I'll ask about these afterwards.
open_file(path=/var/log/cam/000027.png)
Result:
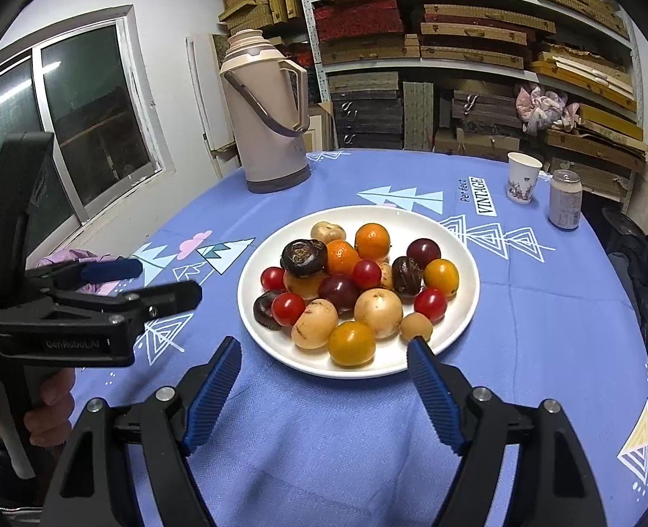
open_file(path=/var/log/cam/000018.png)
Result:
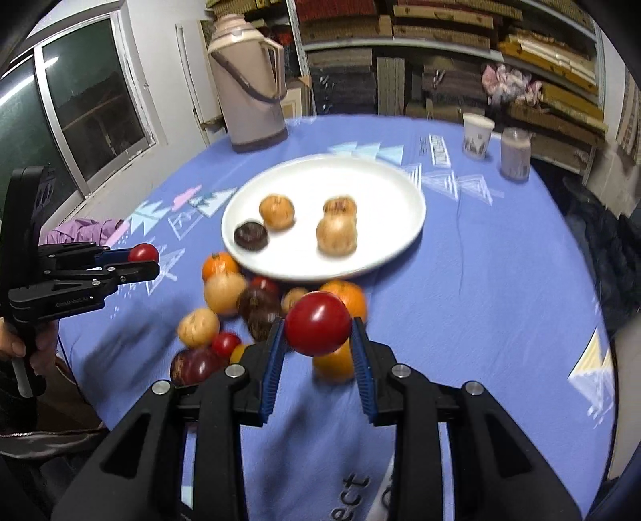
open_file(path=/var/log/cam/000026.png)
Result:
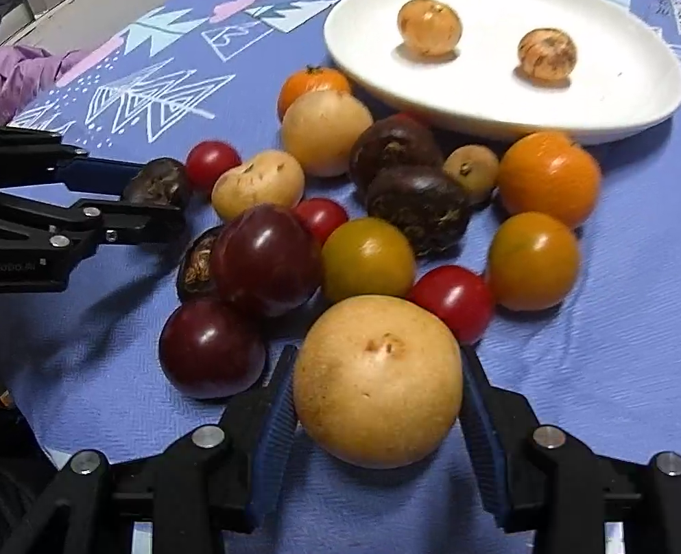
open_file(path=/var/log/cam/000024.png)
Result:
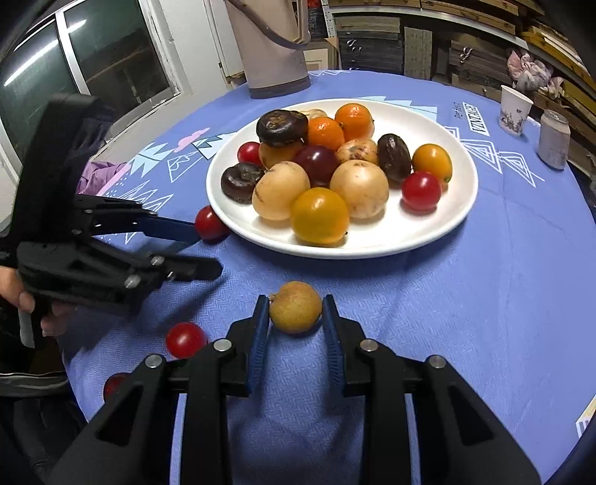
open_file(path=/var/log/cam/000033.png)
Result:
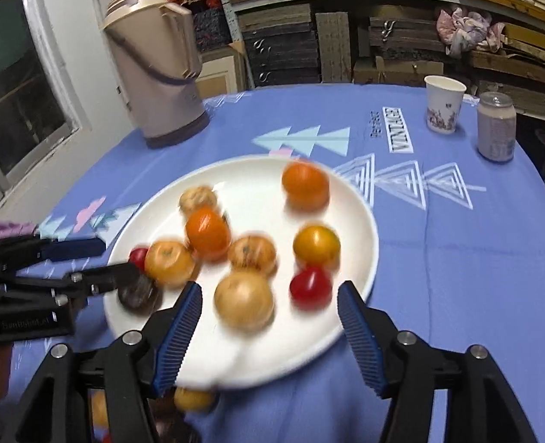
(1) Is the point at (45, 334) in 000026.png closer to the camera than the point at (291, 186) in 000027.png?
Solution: Yes.
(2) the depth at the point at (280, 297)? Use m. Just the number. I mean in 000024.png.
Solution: 0.120
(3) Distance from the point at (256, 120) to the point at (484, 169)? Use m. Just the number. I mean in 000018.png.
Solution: 0.518
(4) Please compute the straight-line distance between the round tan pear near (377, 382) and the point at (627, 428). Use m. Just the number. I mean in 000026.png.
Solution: 0.106
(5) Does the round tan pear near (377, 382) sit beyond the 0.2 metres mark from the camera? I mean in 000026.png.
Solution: No.
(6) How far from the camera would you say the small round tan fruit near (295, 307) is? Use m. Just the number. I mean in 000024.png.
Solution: 0.114
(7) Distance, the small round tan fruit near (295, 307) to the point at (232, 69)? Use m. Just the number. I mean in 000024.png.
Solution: 1.745
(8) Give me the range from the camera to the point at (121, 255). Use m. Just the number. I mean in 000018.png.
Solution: 0.182
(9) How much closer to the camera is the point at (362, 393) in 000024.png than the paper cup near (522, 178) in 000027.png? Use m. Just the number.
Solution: 0.299
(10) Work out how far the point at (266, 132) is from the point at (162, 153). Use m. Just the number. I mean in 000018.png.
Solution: 1.099
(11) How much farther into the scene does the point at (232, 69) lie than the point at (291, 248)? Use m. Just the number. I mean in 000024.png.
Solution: 1.098
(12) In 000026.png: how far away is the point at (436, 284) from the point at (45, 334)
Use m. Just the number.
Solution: 0.203
